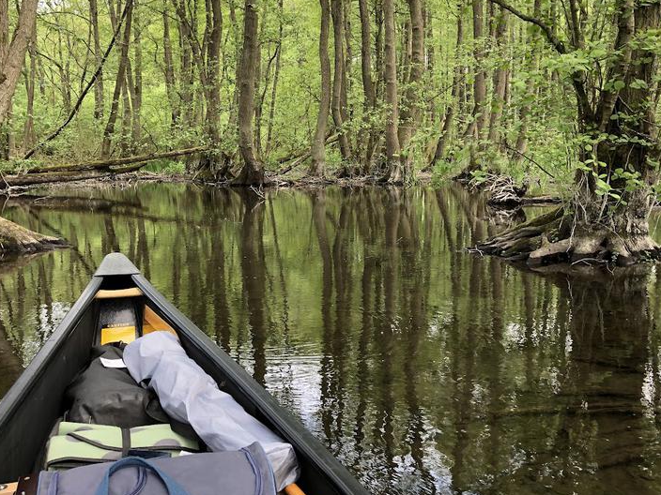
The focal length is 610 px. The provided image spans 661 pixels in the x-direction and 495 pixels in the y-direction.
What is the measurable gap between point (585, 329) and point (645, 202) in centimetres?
339

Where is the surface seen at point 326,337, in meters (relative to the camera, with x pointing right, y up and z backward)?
(-0.04, -0.80, -5.46)

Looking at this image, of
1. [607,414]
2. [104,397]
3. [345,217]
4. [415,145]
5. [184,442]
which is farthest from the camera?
[345,217]

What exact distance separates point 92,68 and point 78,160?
6812 mm

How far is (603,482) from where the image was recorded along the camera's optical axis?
311 cm

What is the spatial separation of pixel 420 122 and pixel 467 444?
2099cm

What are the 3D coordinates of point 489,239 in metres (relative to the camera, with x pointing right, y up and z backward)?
(2.62, 0.13, -10.16)

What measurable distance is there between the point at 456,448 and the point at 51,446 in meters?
2.11

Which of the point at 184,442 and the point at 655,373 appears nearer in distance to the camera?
the point at 184,442

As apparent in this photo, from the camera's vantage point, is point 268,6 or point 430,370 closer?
point 430,370

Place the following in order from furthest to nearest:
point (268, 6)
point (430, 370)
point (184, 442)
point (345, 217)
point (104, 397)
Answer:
point (268, 6), point (345, 217), point (430, 370), point (104, 397), point (184, 442)

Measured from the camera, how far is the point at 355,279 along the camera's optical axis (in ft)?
25.4

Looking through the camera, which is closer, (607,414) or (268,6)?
(607,414)

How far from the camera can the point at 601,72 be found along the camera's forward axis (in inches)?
296

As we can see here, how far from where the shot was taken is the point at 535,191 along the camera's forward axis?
56.1 feet

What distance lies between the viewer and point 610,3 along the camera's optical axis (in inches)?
291

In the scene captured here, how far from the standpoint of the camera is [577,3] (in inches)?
302

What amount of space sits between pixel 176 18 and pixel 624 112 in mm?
22647

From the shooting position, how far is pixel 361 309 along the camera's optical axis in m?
6.37

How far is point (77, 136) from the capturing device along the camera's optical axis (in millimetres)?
27217

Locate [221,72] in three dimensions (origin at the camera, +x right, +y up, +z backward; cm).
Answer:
(-418, 668, -2303)

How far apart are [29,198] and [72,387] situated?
19.1 meters

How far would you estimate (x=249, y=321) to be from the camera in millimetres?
5933
